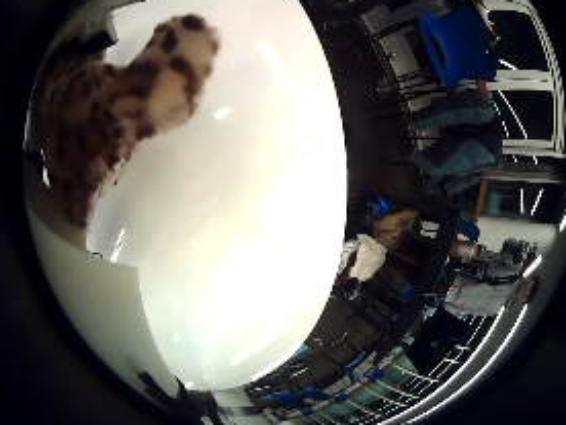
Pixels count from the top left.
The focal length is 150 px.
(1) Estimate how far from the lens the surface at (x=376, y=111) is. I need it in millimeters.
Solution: 1047 mm
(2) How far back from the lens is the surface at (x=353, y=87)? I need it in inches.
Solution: 34.5 in
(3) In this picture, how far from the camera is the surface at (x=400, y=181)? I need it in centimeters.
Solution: 149.0 cm
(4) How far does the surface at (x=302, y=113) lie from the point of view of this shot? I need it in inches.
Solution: 4.8 in
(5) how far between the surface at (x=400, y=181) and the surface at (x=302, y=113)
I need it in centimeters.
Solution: 195.6 cm
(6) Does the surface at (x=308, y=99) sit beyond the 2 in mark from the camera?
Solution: yes
